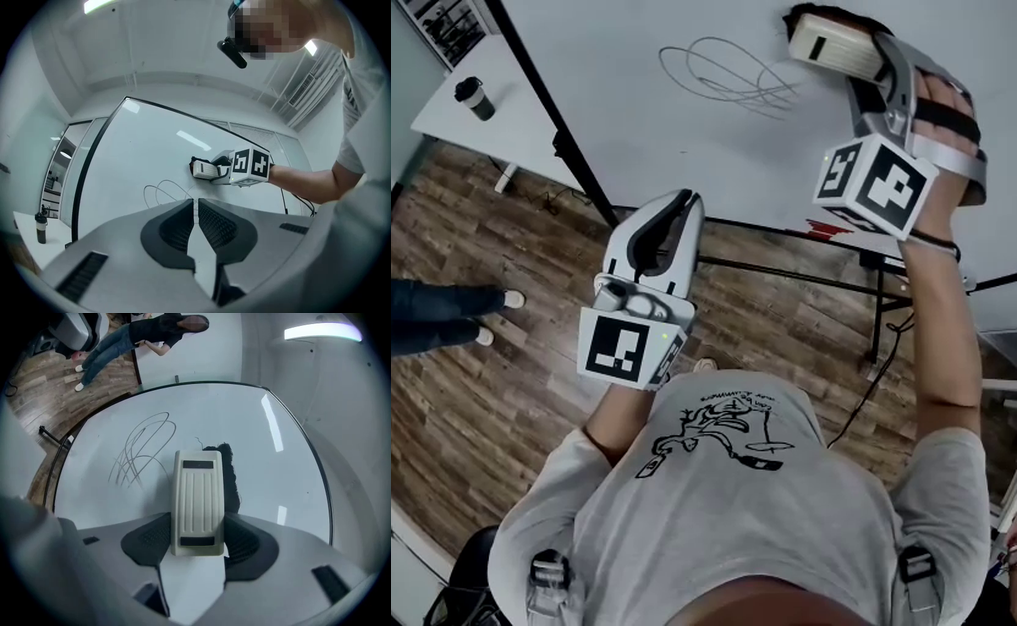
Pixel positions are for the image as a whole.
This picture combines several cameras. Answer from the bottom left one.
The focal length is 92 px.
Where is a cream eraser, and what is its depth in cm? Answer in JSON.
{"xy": [197, 496], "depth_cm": 8.9}
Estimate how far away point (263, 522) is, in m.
0.058
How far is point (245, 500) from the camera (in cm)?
11.0
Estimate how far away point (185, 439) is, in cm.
15.4
